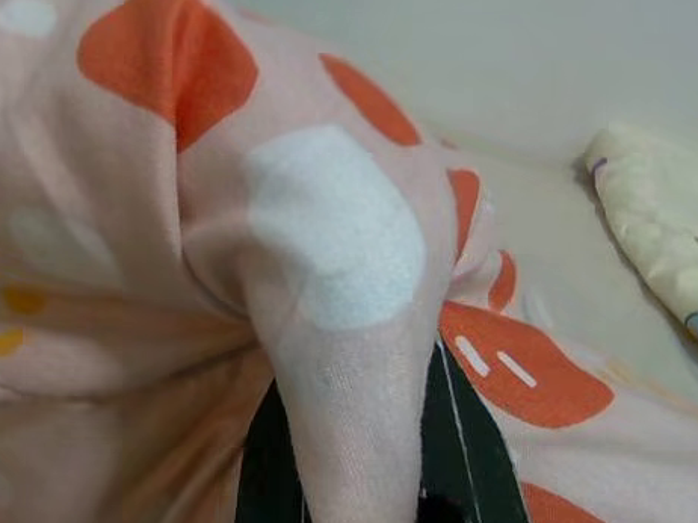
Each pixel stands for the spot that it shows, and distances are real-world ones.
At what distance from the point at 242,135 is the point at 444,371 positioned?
4.0cm

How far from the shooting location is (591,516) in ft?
0.313

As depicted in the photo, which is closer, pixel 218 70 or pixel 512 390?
pixel 218 70

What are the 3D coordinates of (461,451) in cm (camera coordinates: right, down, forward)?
(1.3, 2.1, 7.1)

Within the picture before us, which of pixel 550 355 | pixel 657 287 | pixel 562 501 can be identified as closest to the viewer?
pixel 562 501

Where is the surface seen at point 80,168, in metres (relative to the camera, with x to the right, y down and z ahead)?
(-0.036, -0.013, 0.081)

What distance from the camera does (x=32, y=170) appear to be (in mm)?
81

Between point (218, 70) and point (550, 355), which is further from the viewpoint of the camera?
point (550, 355)

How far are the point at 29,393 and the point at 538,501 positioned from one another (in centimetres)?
8.7

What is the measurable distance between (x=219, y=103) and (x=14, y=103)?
0.032m

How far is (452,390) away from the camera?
7.9cm

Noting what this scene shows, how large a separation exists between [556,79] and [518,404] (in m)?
0.805

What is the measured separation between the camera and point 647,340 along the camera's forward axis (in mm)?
611

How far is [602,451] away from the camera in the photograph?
0.371 feet

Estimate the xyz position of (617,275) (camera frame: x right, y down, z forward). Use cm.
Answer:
(29.7, 1.5, 69.9)

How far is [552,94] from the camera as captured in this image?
845mm

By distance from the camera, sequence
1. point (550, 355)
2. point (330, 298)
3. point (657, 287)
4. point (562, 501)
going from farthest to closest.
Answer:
1. point (657, 287)
2. point (550, 355)
3. point (562, 501)
4. point (330, 298)

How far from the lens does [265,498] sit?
6.8 centimetres

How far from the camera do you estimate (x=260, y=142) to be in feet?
0.237

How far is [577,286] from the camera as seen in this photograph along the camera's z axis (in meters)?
0.654

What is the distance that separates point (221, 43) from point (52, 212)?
0.108 feet

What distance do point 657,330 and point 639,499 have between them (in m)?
0.588
